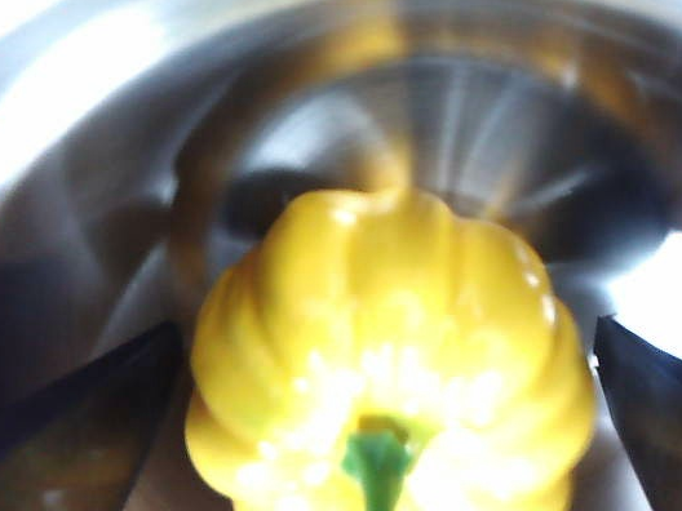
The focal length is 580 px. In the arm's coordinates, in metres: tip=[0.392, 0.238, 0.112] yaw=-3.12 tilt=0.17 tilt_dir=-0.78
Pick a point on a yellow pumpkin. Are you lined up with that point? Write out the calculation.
Yellow pumpkin: at (390, 319)
Spot straight below the gripper: (392, 339)
Gap right in the picture ≈ 0.003 m
Gap up in the picture ≈ 0.021 m
Picture right, in the arm's axes = (cos(yaw), sin(yaw)) = (cos(-3.12), sin(-3.12)) = (-1.000, -0.022)
Picture up, in the arm's axes = (-sin(yaw), cos(yaw)) = (0.022, -1.000)
Move = gap right × picture right + gap up × picture up = 0.003 × (-1.000, -0.022) + 0.021 × (0.022, -1.000) = (-0.003, -0.021) m
New position = tip + move = (0.392, 0.238) + (-0.003, -0.021) = (0.389, 0.217) m
Distance to move = √((-0.003)² + (-0.021)²) = 0.021 m
Lined up (within 0.02 m)? 0.021 ≥ 0.02, so no
